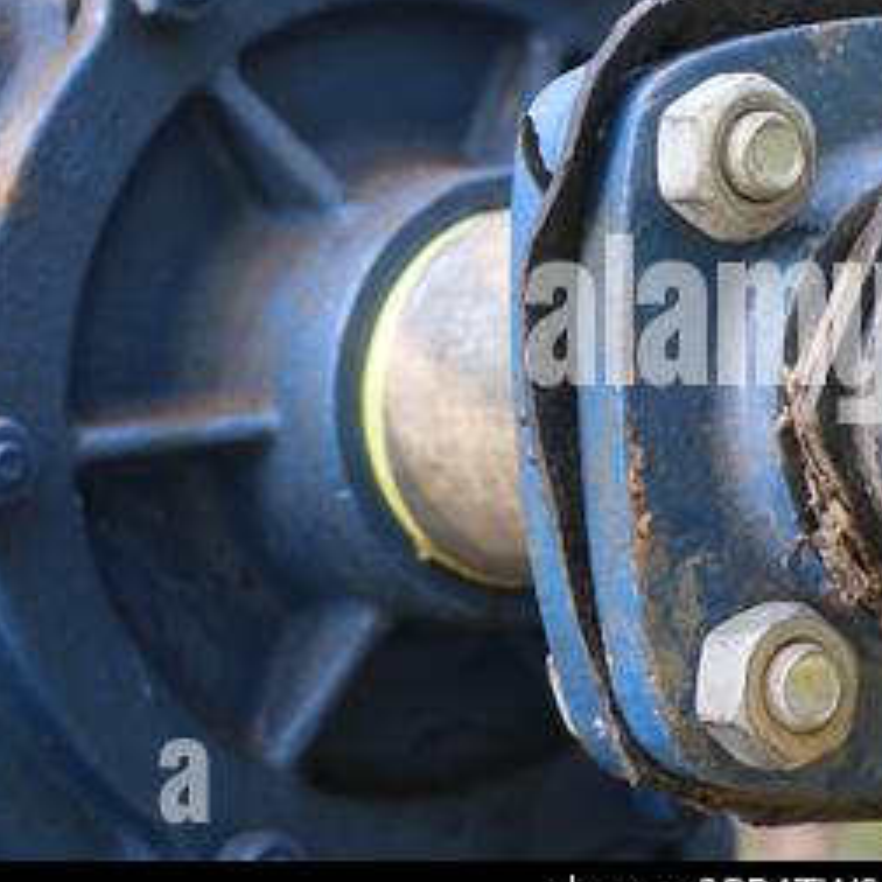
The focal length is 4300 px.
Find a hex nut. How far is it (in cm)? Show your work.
Pixel: (778, 687)
Edge pixels: (740, 614), (813, 761)
Span in pixels = √((813 - 740)² + (761 - 614)²) = 164 px
Actual span ≈ 2.4 cm
Distance = focal length · actual span / span in pixels = 4300 · 2.4 / 164 = 62.9 cm
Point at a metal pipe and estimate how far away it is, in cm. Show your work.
Pixel: (449, 404)
Edge pixels: (446, 232), (456, 572)
Span in pixels = √((456 - 446)² + (572 - 232)²) = 340 px
Actual span ≈ 5.9 cm
Distance = focal length · actual span / span in pixels = 4300 · 5.9 / 340 = 74.6 cm
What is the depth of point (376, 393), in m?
0.76
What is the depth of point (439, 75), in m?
0.82
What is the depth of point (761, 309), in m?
0.64
